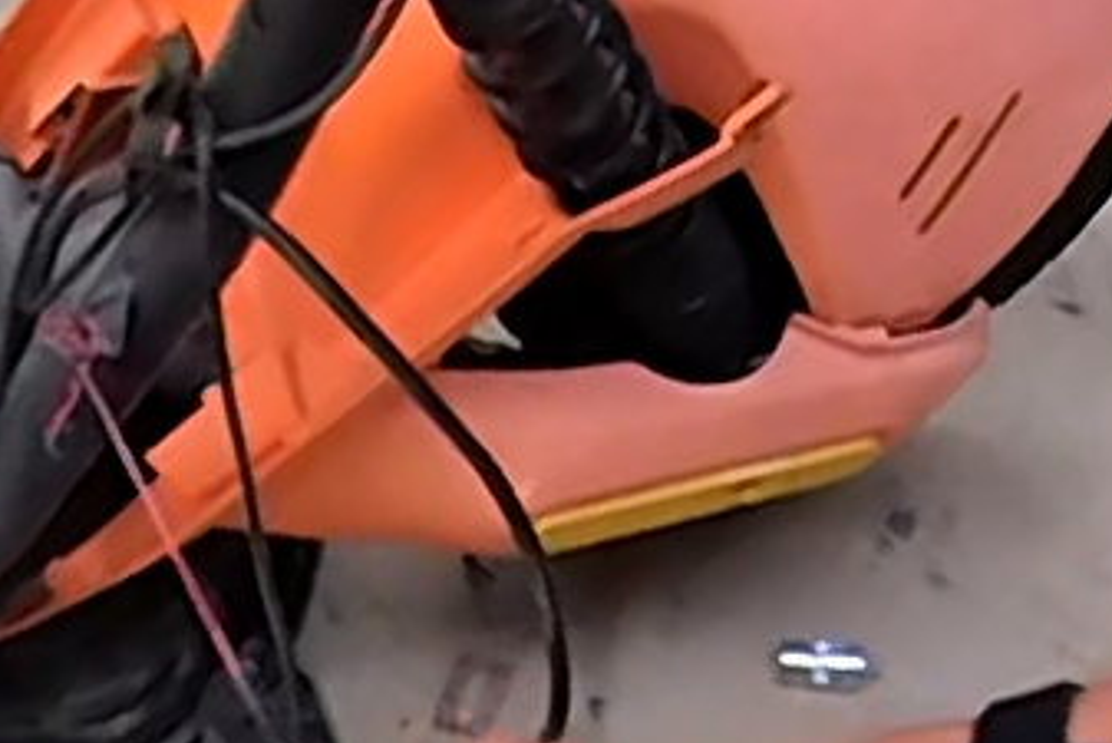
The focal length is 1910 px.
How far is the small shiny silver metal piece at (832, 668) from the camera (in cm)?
85.4
